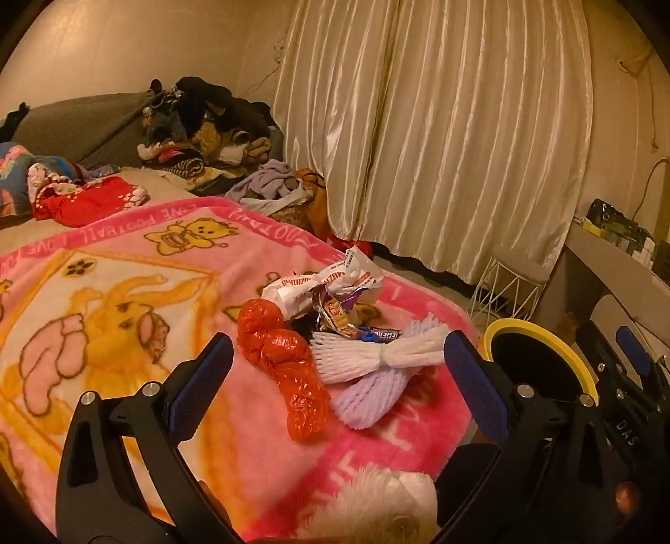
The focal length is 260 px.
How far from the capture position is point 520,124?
0.963m

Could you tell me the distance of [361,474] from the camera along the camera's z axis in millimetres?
156

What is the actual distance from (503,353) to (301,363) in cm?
40.9

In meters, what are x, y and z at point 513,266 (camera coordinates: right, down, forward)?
(0.836, 0.000, 1.000)

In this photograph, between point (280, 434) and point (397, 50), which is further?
point (397, 50)

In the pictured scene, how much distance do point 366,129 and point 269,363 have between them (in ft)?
4.794

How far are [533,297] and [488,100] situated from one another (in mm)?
1073

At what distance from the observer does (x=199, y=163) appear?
1393mm

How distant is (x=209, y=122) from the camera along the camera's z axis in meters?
1.315

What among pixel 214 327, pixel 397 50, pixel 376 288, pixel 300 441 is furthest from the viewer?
pixel 397 50

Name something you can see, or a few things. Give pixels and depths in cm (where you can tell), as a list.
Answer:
- white wrapper (327, 280): 31.4 cm
- crumpled red plastic bag (289, 368): 21.5 cm
- white plush toy (377, 511)
- pink blanket (105, 268)

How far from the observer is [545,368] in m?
0.359

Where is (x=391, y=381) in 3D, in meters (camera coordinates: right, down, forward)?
(0.053, 0.106, 0.218)

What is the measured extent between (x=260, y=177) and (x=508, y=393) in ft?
5.234

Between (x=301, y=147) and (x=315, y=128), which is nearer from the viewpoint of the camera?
(x=315, y=128)

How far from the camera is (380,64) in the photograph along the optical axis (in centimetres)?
117.3

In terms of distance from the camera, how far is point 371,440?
0.666ft

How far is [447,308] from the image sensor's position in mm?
444
